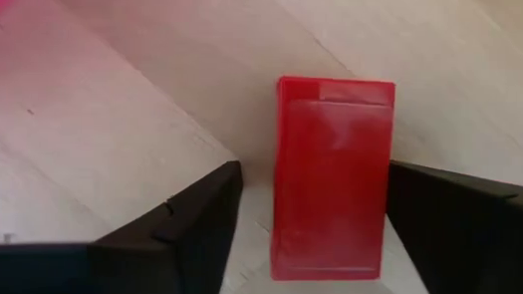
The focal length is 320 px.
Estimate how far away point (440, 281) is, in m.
0.074
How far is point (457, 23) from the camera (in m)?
0.104
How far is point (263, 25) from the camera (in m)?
0.101
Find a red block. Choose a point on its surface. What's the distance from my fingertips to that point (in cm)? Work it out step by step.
Where the fingertips would meet: pixel (316, 177), depth ≈ 10.9 cm
Red block: pixel (335, 112), depth ≈ 9.1 cm
Ahead = object depth − fingertip depth = 9.1 − 10.9 = -1.8 cm
Right of the fingertips ≈ 0.4 cm
Down from the fingertips ≈ -2.1 cm
Distance = √(ahead² + right² + down²) = √((-1.8)² + 0.4² + (-2.1)²) = 2.8 cm
